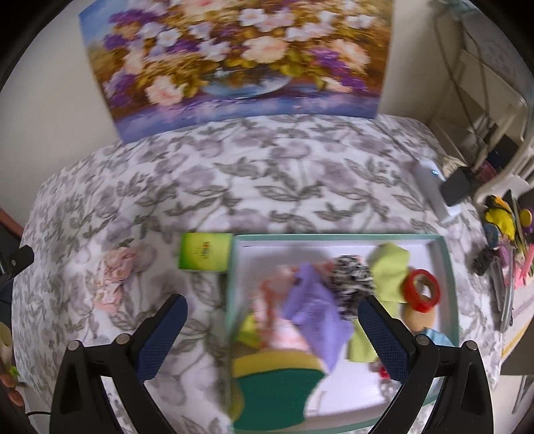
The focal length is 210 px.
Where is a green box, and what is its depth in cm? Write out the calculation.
Location: (204, 251)
Endpoints: (203, 271), (206, 232)
Span in the image = sqrt((206 - 203)^2 + (271 - 232)^2) = 39 px
Actual span ≈ 4.6 cm
Distance from the camera = focal length * actual span / span in the image = 210 * 4.6 / 39 = 24.8 cm
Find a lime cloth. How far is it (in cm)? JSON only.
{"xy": [389, 270], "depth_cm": 21.8}
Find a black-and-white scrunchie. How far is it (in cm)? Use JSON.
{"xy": [350, 275], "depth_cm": 16.0}
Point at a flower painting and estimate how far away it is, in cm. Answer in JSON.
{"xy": [234, 60], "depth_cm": 26.0}
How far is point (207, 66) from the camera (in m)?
0.262
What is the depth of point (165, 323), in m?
0.080
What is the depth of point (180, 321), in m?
0.095
